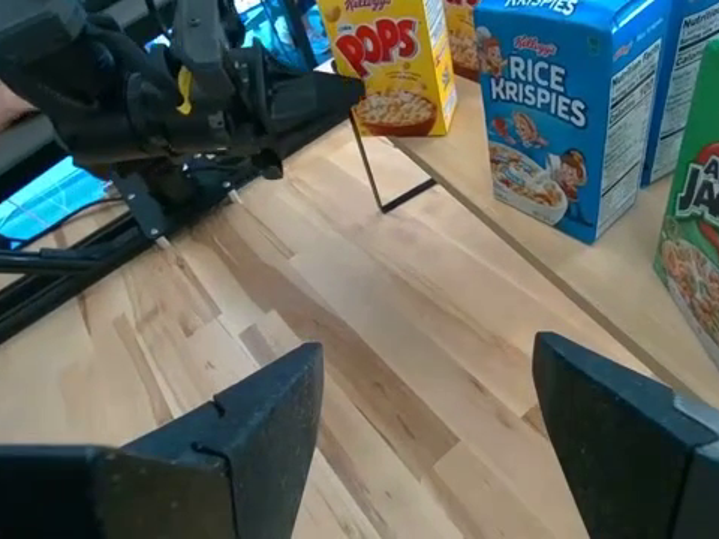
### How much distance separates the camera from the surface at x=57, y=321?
590mm.

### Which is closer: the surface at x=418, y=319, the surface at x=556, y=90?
The surface at x=556, y=90.

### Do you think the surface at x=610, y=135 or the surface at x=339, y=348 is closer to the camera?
The surface at x=610, y=135.

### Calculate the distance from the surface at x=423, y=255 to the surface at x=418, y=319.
79mm.

